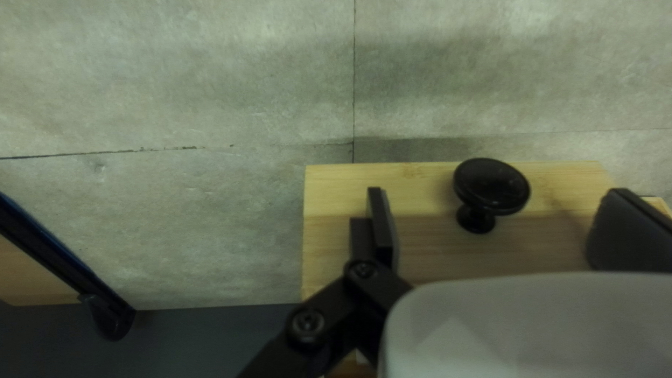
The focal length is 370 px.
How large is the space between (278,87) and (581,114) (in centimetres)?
22.1

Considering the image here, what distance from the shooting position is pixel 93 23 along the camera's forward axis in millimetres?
214

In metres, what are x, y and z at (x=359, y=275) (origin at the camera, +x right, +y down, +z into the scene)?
(0.007, 0.024, 0.104)

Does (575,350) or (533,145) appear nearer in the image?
(575,350)

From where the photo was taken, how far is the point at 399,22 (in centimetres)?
21.9

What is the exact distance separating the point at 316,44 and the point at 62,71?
16.2 cm

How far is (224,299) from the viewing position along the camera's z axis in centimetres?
50.8

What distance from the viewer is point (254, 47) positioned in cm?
22.8

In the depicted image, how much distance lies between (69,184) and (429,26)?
312mm

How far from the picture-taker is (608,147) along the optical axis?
303mm

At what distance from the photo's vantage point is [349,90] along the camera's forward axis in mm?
253

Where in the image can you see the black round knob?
(492, 187)

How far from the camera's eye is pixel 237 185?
327 mm

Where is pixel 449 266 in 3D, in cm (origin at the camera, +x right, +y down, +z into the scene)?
(4.9, 3.3, 16.1)

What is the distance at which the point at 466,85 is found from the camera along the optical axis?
0.254 metres

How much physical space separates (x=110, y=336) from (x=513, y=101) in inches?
20.70

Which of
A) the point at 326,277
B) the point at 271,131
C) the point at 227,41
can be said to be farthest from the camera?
the point at 271,131

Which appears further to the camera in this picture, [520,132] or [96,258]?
[96,258]
